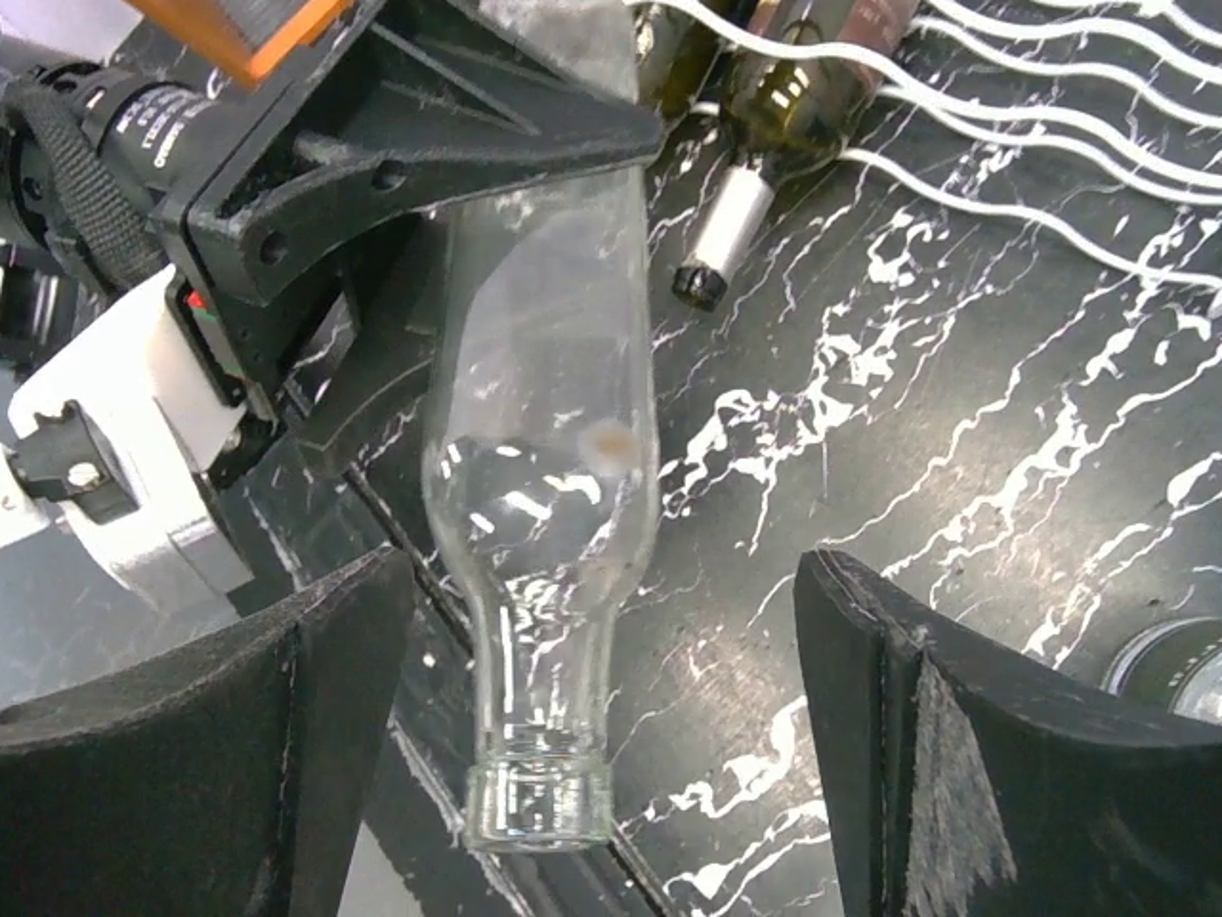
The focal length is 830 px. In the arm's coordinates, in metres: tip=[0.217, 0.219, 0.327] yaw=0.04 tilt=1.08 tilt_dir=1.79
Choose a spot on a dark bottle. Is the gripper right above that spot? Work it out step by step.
Dark bottle: at (791, 100)
Spot straight below the gripper: (812, 597)
Gap right in the picture ≈ 0.010 m, after correcting for the viewing angle (in raw pixels, the point is left of the landing spot)
Gap up in the picture ≈ 0.242 m
Picture right, in the arm's axes = (cos(yaw), sin(yaw)) = (cos(0.04), sin(0.04)) = (0.999, 0.040)
Picture up, in the arm's axes = (-sin(yaw), cos(yaw)) = (-0.040, 0.999)
Move = gap right × picture right + gap up × picture up = 0.010 × (0.999, 0.040) + 0.242 × (-0.040, 0.999) = (0.000, 0.242) m
Target = tip + move = (0.217, 0.219) + (0.000, 0.242) = (0.217, 0.461) m
Distance to move = √(0.000² + 0.242²) = 0.242 m
Lined up (within 0.02 m)? 0.242 ≥ 0.02, so no
